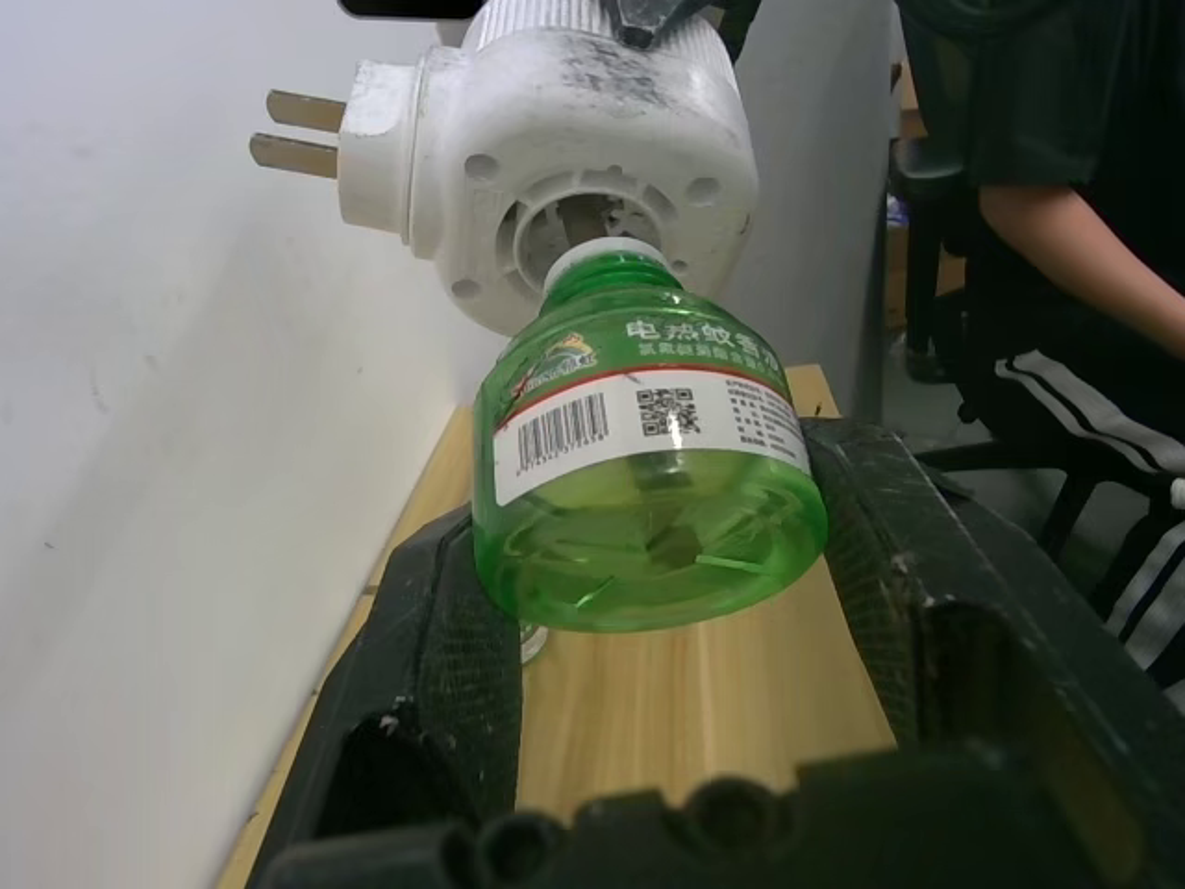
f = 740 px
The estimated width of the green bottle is 38mm.
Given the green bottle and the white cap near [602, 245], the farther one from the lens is the white cap.
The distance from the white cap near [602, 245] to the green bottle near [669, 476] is 42mm.
